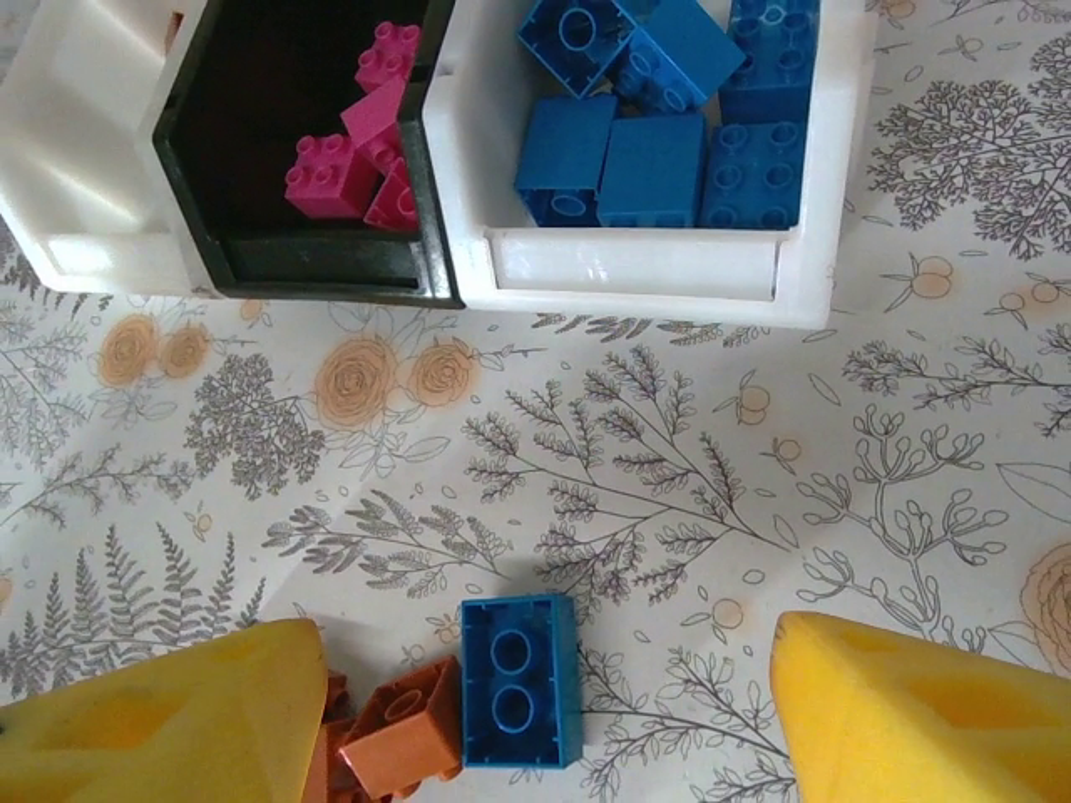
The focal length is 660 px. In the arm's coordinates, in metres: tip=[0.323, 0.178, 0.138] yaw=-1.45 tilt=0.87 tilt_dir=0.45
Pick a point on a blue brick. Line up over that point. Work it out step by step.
Blue brick: at (519, 639)
Going straight down, the gripper lands at: (687, 649)
Gap right in the image ≈ -0.049 m
Gap up in the image ≈ 0.004 m
Image right, in the arm's axes = (cos(yaw), sin(yaw)) = (cos(-1.45), sin(-1.45)) = (0.121, -0.993)
Image up, in the arm's axes = (-sin(yaw), cos(yaw)) = (0.993, 0.121)
Move = gap right × image right + gap up × image up = -0.049 × (0.121, -0.993) + 0.004 × (0.993, 0.121) = (-0.002, 0.049) m
Goal = tip + move = (0.323, 0.178) + (-0.002, 0.049) = (0.321, 0.227) m
Distance to move = √((-0.002)² + 0.049²) = 0.049 m
Lined up already (within 0.02 m)? 0.049 ≥ 0.02, so no
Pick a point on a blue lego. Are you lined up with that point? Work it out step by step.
Blue lego: at (559, 174)
Going straight down, the gripper lands at: (687, 649)
Gap right in the image ≈ -0.022 m
Gap up in the image ≈ 0.156 m
Image right, in the arm's axes = (cos(yaw), sin(yaw)) = (cos(-1.45), sin(-1.45)) = (0.121, -0.993)
Image up, in the arm's axes = (-sin(yaw), cos(yaw)) = (0.993, 0.121)
Move = gap right × image right + gap up × image up = -0.022 × (0.121, -0.993) + 0.156 × (0.993, 0.121) = (0.152, 0.041) m
Goal = tip + move = (0.323, 0.178) + (0.152, 0.041) = (0.475, 0.219) m
Distance to move = √(0.152² + 0.041²) = 0.157 m
Lined up (within 0.02 m)? 0.157 ≥ 0.02, so no
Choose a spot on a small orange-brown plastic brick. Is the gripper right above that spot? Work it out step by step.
Small orange-brown plastic brick: at (404, 740)
Going straight down, the gripper lands at: (687, 649)
Gap right in the image ≈ -0.078 m
Gap up in the image ≈ -0.024 m
Image right, in the arm's axes = (cos(yaw), sin(yaw)) = (cos(-1.45), sin(-1.45)) = (0.121, -0.993)
Image up, in the arm's axes = (-sin(yaw), cos(yaw)) = (0.993, 0.121)
Move = gap right × image right + gap up × image up = -0.078 × (0.121, -0.993) + (-0.024) × (0.993, 0.121) = (-0.033, 0.075) m
Goal = tip + move = (0.323, 0.178) + (-0.033, 0.075) = (0.290, 0.253) m
Distance to move = √((-0.033)² + 0.075²) = 0.082 m
Lined up (within 0.02 m)? 0.082 ≥ 0.02, so no
